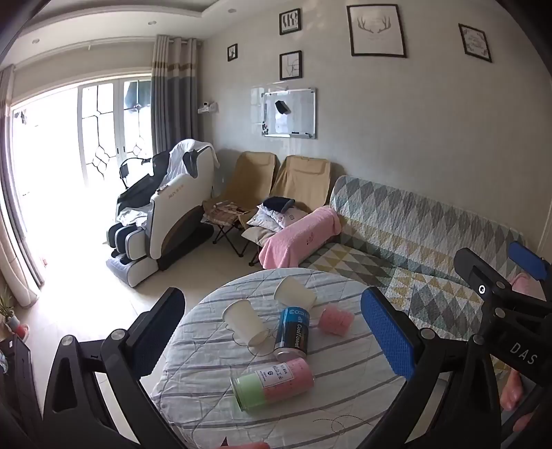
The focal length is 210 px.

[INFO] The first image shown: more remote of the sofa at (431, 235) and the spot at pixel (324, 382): The sofa at (431, 235)
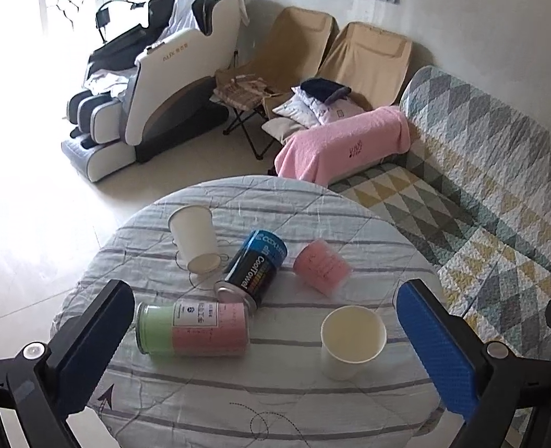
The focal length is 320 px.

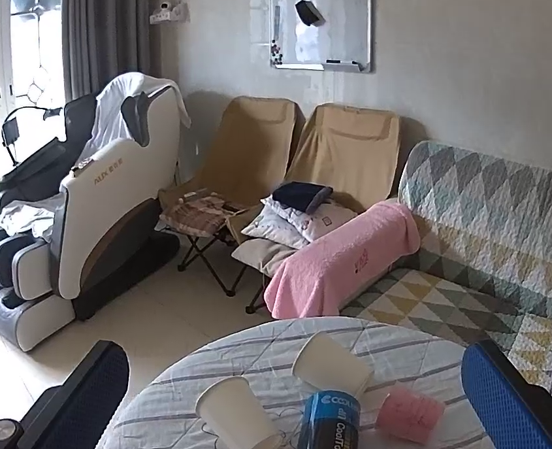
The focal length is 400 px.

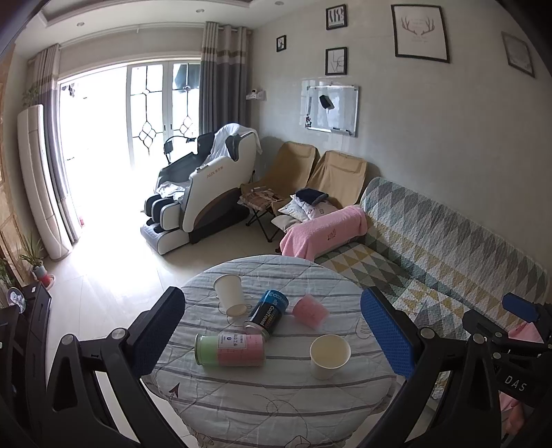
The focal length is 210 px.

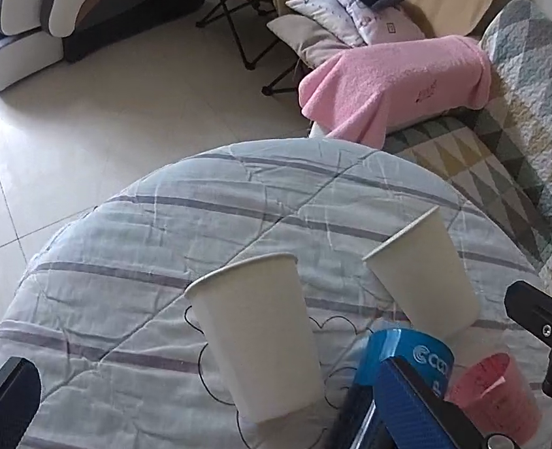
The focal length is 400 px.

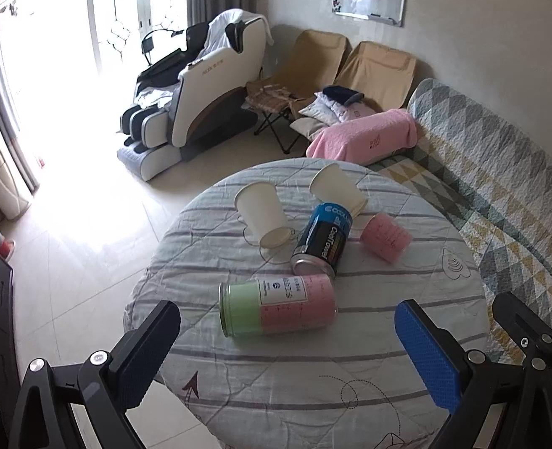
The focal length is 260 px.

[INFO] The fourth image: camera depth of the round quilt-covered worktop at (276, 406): 282 millimeters
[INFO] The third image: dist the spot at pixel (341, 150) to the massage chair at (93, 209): 1128 millimeters
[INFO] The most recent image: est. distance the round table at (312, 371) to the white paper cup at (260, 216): 226 millimeters
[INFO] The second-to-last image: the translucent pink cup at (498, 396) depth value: 228 millimeters
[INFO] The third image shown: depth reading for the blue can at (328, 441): 363 millimeters
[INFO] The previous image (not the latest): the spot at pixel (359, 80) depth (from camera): 807 millimeters
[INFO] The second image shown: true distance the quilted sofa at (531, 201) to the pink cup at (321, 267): 1080 millimeters
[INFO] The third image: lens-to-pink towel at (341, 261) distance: 1150 millimeters
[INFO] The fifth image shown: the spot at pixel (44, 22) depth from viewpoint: 1160 millimeters
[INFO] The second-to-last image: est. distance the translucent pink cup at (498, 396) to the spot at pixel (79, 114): 1438 millimeters
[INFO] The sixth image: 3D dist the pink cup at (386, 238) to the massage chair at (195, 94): 1567 millimeters
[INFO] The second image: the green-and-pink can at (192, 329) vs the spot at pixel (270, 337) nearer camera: The green-and-pink can at (192, 329)
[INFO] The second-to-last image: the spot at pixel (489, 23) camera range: 1085 millimeters
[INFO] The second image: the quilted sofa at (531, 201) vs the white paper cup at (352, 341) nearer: The white paper cup
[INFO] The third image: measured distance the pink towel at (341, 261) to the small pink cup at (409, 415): 765 millimeters
